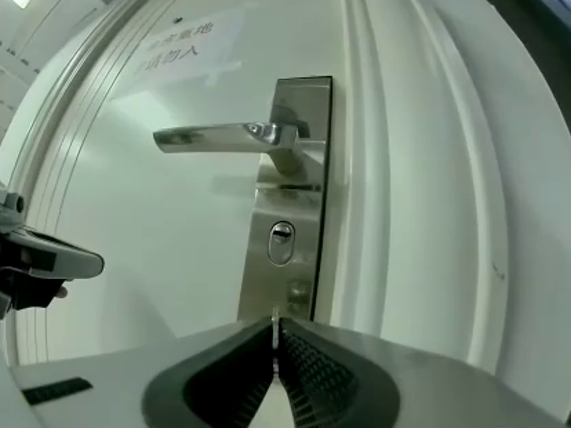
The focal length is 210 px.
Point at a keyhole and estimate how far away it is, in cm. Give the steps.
Pixel: (282, 239)
Endpoints: (281, 221), (281, 265)
Apparent size = 265 - 221 = 44 px
Actual size ≈ 4.0 cm
Depth = focal length * actual size / apparent size = 210 * 4.0 / 44 = 19.1 cm
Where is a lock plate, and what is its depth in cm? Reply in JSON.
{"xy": [279, 282], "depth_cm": 18.1}
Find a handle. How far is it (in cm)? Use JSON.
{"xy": [226, 135], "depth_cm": 15.7}
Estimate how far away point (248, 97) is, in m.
0.250
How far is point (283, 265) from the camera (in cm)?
18.3
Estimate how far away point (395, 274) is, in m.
0.137
